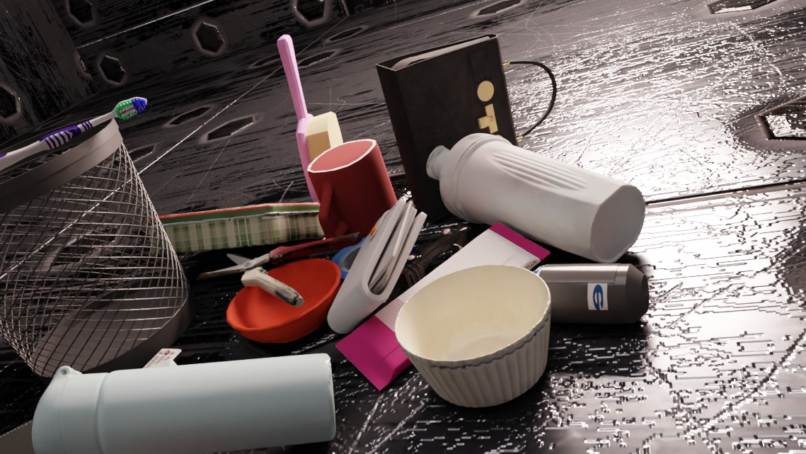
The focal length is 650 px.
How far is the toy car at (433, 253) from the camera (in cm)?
62.2
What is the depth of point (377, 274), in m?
0.571
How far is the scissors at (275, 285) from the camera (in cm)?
67.4
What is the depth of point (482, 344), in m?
0.452
